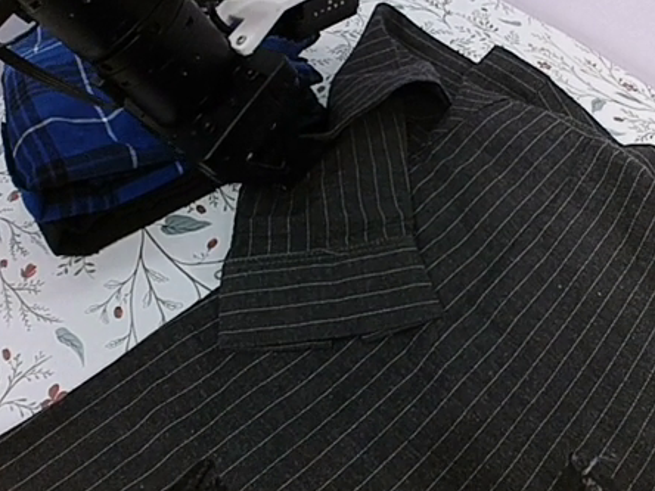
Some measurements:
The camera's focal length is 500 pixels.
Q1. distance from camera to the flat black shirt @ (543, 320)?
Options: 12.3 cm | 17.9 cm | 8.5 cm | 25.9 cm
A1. 25.9 cm

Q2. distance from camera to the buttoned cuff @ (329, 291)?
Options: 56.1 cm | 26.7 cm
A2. 26.7 cm

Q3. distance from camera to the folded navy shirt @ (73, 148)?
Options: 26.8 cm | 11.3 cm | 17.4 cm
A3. 26.8 cm

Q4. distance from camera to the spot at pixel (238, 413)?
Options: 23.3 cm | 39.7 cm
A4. 23.3 cm

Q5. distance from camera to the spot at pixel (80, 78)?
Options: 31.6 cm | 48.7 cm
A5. 31.6 cm

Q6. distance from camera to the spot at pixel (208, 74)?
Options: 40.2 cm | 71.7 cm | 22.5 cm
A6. 22.5 cm

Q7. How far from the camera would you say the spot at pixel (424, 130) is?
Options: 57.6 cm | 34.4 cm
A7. 34.4 cm

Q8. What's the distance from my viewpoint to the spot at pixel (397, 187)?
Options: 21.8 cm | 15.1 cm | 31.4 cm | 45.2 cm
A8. 31.4 cm

